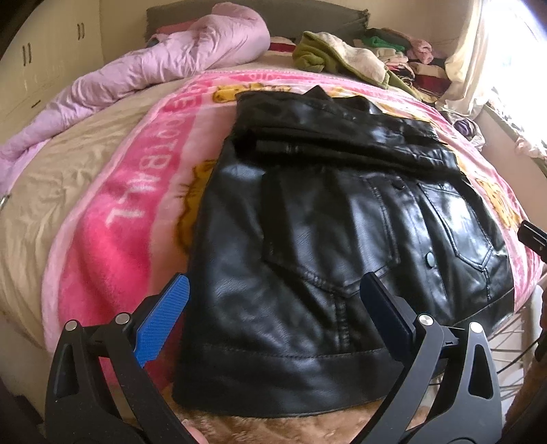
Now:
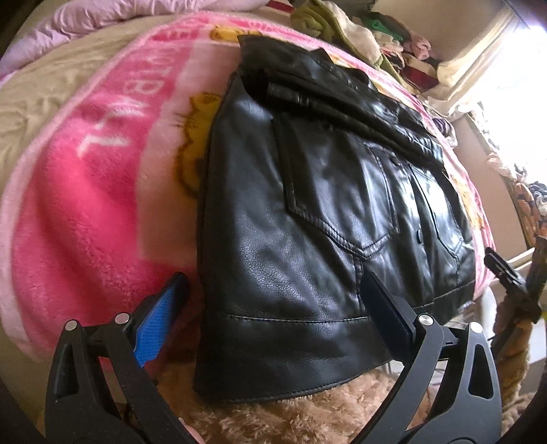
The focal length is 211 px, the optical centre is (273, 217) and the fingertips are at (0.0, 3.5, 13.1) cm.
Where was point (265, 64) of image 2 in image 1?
[252, 123]
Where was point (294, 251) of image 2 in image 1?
[267, 295]
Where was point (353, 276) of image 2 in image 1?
[332, 315]
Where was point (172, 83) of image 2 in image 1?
[178, 155]
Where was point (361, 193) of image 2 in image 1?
[348, 231]
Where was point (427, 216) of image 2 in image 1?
[440, 235]
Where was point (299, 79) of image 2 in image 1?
[285, 129]
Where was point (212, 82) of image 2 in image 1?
[212, 149]
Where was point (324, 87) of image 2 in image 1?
[313, 130]
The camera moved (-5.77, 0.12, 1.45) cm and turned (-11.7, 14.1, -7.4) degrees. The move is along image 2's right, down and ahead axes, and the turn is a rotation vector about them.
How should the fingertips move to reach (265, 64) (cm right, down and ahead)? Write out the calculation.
Match in image 1: (252, 123)
Lens distortion: large, but it has little effect on this depth
Without the rotation = (252, 123) rotated by (11.7, -14.1, 7.4) degrees = (209, 52)
Parallax in x = 209 - 265 = -56 px
Pixels from centre = 209 - 273 = -64 px
Depth = (focal length * move right - pixels from centre * move ahead) / parallax = (211 * (-5.77) - (-64) * 1.45) / (-56) = (-1217.47 - (-92.8)) / (-56) = -1124.67 / (-56) = 20.1 cm
Right of the camera ≈ -0.9 cm
Down from the camera ≈ -18.0 cm
Offset = (right, down, depth) - fingertips = (-0.9, -18.0, 20.1) - (0.0, 3.5, 13.1) = (-0.9, -21.5, 7.0) cm
Would the fingertips close on that exact spot? no
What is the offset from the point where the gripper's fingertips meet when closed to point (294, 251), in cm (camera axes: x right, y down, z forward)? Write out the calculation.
Match in image 1: (267, 295)
Lens distortion: small
Without the rotation = (267, 295) rotated by (11.7, -14.1, 7.4) degrees = (208, 246)
Parallax in x = 208 - 294 = -86 px
Pixels from centre = 208 - 273 = -65 px
Depth = (focal length * move right - pixels from centre * move ahead) / parallax = (211 * (-5.77) - (-65) * 1.45) / (-86) = (-1217.47 - (-94.25)) / (-86) = -1123.22 / (-86) = 13.1 cm
Right of the camera = (x - centre x) * depth / focal length = (294 - 273) * 13.1 / 211 = 1.3 cm
Down from the camera = (y - centre y) * depth / focal length = (251 - 217) * 13.1 / 211 = 2.1 cm
Offset = (right, down, depth) - fingertips = (1.3, 2.1, 13.1) - (0.0, 3.5, 13.1) = (1.3, -1.4, 0.0) cm
Would the fingertips close on that exact spot? maybe
